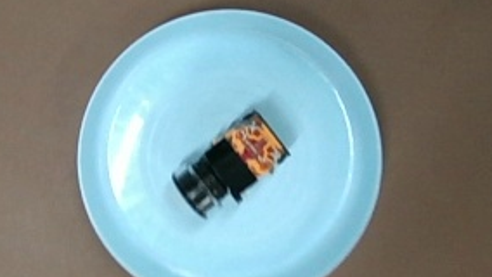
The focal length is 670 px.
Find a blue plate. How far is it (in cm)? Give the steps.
Position in the image: (198, 71)
Edges: (78, 160), (381, 160)
Apparent size = 381 - 78 = 303 px
Physical size ≈ 18.8 cm
Distance = focal length × physical size / apparent size = 670 × 18.8 / 303 = 41.6 cm
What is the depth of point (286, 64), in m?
0.412
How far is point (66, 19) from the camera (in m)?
0.421
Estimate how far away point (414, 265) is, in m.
0.435
